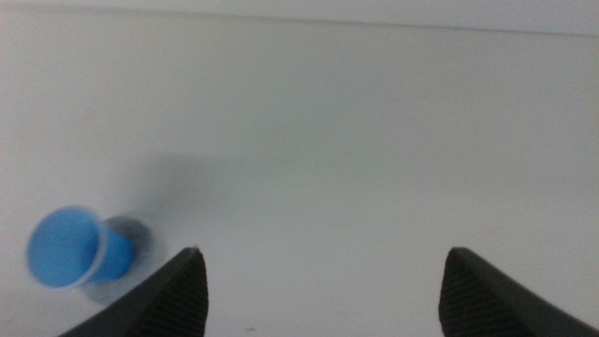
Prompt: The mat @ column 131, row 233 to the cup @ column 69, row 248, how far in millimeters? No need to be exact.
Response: My estimate is 69mm.

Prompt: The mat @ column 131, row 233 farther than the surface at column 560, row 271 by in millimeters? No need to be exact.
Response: 58mm.

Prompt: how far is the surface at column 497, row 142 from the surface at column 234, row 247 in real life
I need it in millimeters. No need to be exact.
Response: Roughly 282mm.

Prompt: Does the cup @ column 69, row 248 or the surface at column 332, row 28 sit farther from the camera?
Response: The surface at column 332, row 28 is more distant.

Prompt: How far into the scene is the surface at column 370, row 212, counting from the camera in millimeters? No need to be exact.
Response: Roughly 417mm.

